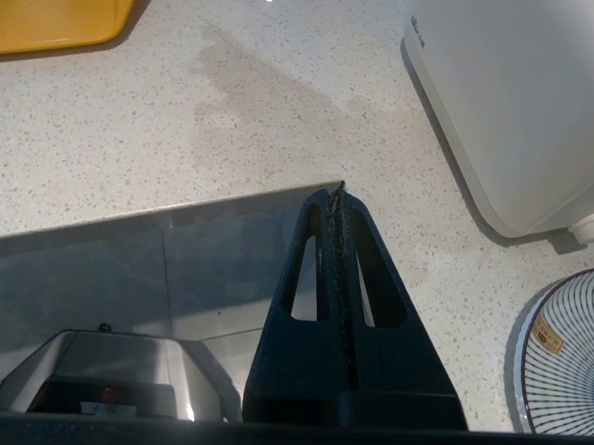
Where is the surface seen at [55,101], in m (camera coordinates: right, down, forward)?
(-0.211, -0.106, 0.345)

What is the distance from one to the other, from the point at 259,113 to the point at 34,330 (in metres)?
1.06

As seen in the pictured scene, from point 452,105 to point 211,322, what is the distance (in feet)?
3.15

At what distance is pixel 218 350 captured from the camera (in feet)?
3.58

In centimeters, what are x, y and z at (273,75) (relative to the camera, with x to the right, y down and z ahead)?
(-2.3, -13.8, 37.5)

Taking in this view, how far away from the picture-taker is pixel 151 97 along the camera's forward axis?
0.35 m

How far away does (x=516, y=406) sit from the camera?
282 millimetres

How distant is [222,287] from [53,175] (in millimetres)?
872

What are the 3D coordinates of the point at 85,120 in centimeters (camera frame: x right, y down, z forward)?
(-18.2, -8.8, 34.1)

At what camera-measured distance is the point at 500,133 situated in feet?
0.90

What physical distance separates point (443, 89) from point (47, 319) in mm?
1167

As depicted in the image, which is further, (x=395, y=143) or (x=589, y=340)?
(x=395, y=143)

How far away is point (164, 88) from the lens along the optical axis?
1.180 ft

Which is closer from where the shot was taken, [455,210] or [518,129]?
[518,129]

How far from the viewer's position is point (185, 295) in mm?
1141

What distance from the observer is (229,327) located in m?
1.12

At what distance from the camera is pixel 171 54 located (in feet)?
1.23

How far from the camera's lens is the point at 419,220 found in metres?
0.33

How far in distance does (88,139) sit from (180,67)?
0.11 m

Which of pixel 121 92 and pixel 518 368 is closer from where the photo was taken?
pixel 518 368

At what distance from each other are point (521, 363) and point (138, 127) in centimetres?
34.5

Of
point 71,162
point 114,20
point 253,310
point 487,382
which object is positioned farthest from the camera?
point 253,310

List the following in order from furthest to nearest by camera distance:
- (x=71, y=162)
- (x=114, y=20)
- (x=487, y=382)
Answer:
(x=114, y=20), (x=71, y=162), (x=487, y=382)
